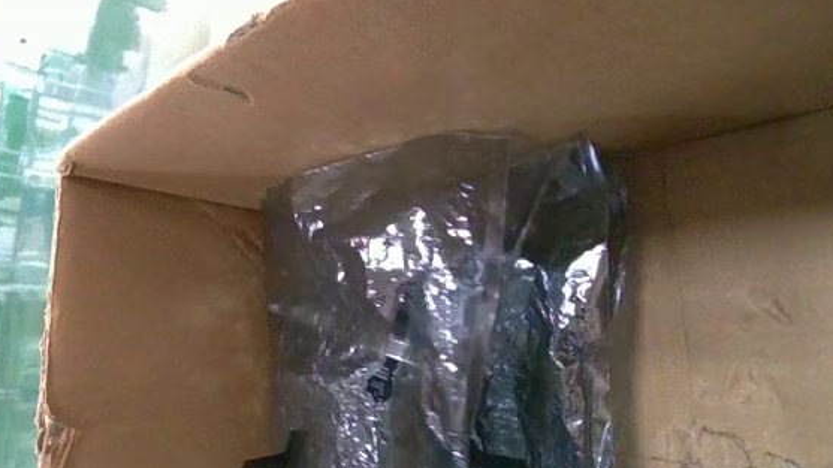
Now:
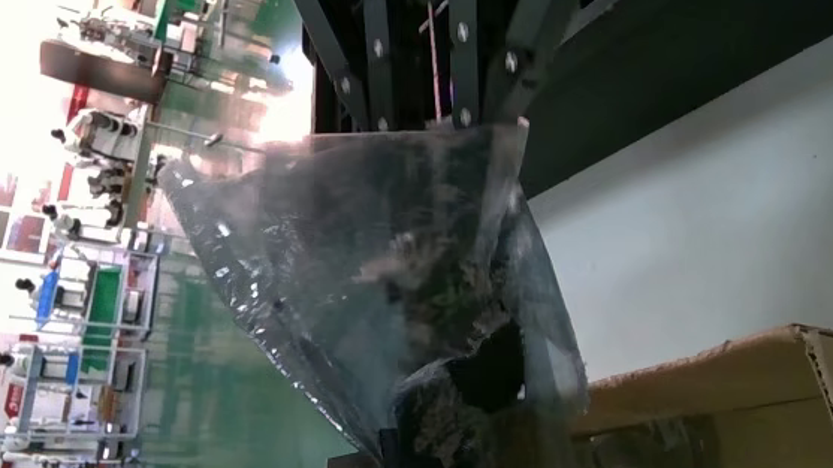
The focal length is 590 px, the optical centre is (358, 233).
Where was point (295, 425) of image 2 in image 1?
hidden
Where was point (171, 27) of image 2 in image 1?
out of view
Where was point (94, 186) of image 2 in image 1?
out of view
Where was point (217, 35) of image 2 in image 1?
out of view
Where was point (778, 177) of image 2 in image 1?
out of view
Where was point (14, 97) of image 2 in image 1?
out of view
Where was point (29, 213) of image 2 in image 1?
out of view
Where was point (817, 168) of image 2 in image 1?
out of view
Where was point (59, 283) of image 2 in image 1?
out of view
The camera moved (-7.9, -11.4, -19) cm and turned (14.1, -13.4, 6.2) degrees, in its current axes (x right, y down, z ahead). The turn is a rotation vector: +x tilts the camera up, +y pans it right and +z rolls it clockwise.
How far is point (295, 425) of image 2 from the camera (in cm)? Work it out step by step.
Same point in image 1: hidden, so can't triangulate
Estimated depth: about 291.0 cm
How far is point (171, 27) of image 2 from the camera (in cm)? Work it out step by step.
Same point in image 1: out of view, so can't triangulate
Estimated depth: about 609.8 cm
